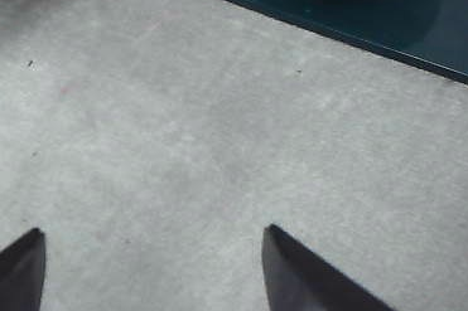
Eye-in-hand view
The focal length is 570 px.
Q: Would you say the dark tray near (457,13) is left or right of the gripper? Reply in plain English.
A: Relative to my fingers, the dark tray near (457,13) is on my right.
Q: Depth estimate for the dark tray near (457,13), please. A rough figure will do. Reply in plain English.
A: The distance between the lens and the dark tray near (457,13) is 0.32 m.
